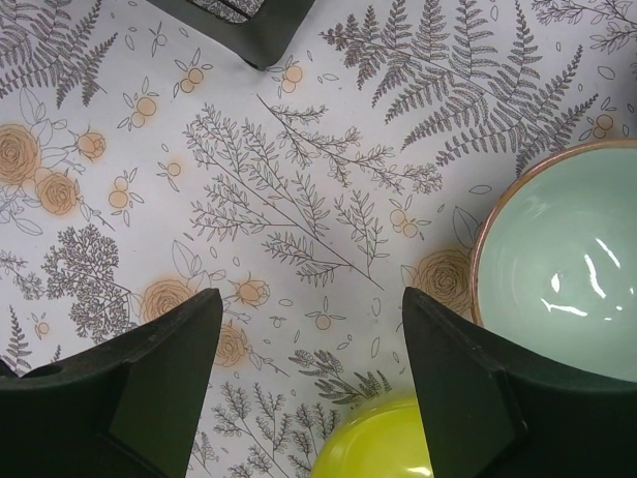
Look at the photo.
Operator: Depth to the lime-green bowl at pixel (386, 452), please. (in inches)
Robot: about 8.6 inches
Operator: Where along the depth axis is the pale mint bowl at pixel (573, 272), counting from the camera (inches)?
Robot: about 8.3 inches
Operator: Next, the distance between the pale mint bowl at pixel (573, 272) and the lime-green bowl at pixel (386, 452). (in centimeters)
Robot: about 13.8 centimeters
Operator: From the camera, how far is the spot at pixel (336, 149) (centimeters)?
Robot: about 24.0 centimeters
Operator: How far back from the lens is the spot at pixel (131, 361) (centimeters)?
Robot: about 8.0 centimeters
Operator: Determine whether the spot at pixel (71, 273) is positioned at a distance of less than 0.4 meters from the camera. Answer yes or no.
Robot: yes
